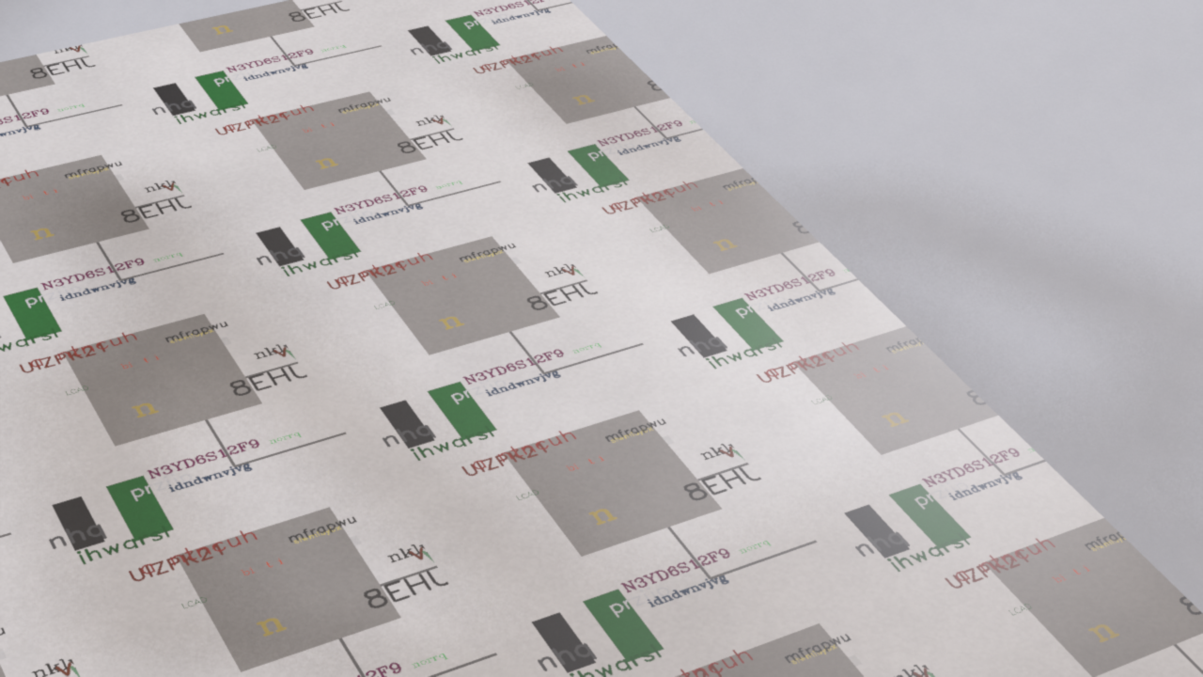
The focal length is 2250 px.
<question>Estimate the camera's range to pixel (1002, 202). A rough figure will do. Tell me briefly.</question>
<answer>16 in.</answer>
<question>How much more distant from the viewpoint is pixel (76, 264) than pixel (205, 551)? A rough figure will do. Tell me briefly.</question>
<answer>Close to 2 in.</answer>
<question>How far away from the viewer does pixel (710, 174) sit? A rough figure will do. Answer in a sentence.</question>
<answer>I'd say 15 in.</answer>
